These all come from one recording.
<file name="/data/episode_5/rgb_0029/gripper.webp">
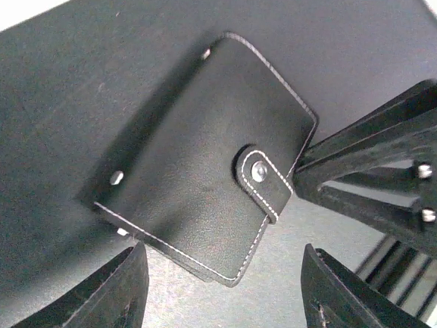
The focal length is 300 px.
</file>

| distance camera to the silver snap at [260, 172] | 14.6 cm. |
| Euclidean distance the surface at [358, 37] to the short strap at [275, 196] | 15.1 cm. |
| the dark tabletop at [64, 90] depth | 12.4 cm. |
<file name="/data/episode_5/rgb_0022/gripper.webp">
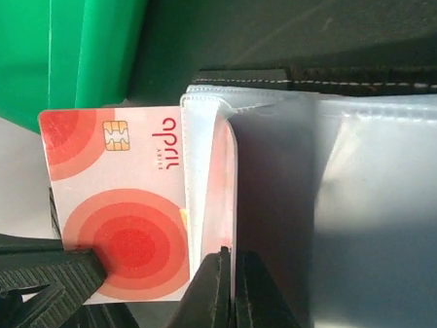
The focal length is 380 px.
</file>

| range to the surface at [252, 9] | 10.9 cm. |
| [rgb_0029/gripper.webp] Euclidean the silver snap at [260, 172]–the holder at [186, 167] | 3.9 cm. |
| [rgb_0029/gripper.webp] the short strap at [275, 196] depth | 15.2 cm. |
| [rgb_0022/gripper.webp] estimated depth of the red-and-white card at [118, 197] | 14.7 cm. |
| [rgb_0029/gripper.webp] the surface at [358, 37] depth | 21.9 cm. |
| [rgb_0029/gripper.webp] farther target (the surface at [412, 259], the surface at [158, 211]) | The surface at [412, 259]. |
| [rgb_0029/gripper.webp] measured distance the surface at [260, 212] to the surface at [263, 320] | 7.2 cm. |
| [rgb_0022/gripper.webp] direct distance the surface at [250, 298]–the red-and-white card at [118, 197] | 8.9 cm. |
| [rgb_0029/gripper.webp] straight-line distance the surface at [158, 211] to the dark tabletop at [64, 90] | 6.4 cm. |
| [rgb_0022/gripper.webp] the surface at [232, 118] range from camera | 10.0 cm. |
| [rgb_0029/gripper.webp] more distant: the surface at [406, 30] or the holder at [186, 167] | The surface at [406, 30]. |
